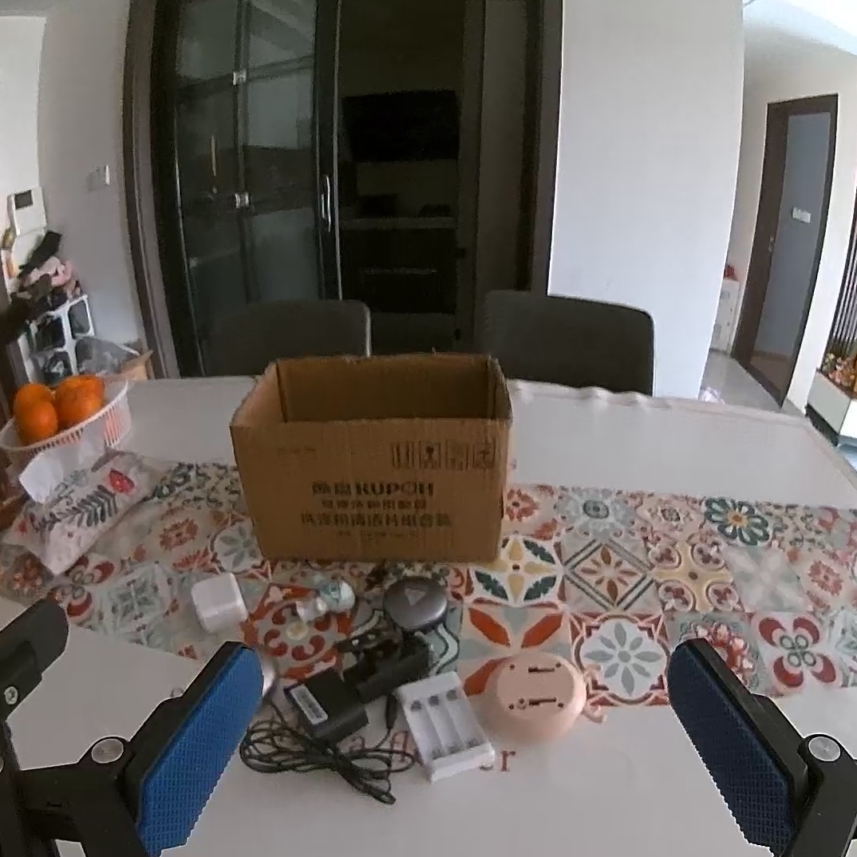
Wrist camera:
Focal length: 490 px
Query: Which would more easily pass through a narrow gap, the pink round gadget at <533, 697> or the cardboard box at <360, 456>?
Result: The pink round gadget
Query: Photographed from the same distance, which would take up fewer pixels in the image, the white battery holder at <448, 736> or the cardboard box at <360, 456>?
Result: The white battery holder
